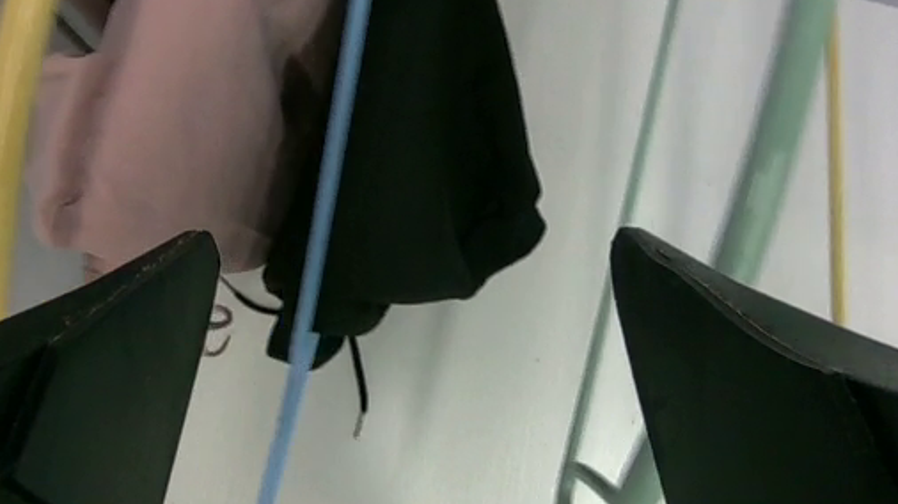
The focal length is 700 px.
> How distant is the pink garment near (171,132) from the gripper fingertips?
about 137 mm
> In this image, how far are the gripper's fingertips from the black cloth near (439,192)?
about 208 mm
